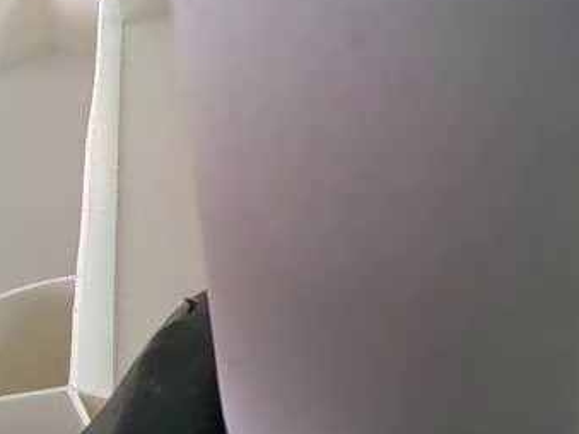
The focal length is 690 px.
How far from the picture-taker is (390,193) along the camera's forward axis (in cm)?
4.8

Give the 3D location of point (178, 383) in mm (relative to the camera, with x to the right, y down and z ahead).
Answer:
(-10, 15, 64)

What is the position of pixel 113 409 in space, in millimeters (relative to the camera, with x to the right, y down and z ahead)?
(-16, 18, 64)

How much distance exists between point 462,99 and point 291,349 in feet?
0.073

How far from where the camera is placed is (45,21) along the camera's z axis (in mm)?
284

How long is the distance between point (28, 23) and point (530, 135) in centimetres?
27.8

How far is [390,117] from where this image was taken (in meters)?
0.045

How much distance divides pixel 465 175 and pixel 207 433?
0.032 m

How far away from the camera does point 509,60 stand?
0.042 m

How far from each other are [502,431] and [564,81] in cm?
2.6

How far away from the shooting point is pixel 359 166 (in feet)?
0.156

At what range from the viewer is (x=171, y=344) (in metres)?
0.068

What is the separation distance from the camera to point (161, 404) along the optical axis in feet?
0.204

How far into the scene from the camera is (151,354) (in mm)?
69

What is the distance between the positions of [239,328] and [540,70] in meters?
0.029

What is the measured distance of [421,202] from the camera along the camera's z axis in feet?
0.157

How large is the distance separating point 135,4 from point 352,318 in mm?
262

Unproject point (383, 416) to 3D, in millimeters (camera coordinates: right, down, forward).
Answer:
(7, 15, 51)
